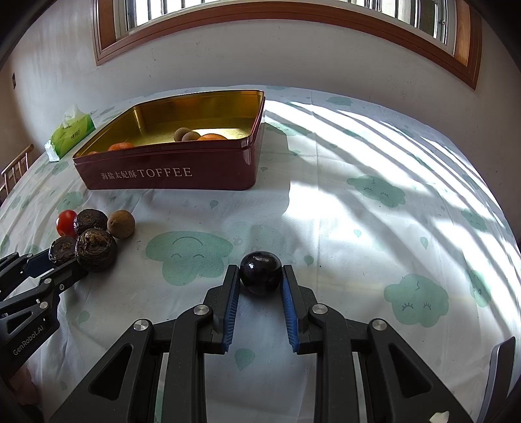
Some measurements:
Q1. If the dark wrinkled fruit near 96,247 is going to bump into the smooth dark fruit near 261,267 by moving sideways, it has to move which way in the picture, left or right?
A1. Right

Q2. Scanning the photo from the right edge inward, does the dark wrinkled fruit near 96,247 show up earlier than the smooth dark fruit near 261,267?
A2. No

